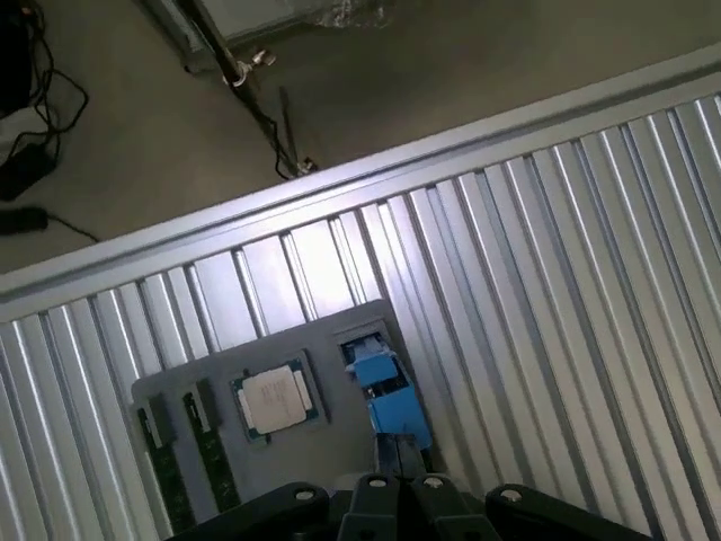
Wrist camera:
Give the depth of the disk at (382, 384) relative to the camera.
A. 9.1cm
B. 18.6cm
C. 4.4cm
B
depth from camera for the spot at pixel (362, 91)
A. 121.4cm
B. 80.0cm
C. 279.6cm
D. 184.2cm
A
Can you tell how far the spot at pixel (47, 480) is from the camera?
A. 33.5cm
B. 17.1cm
A
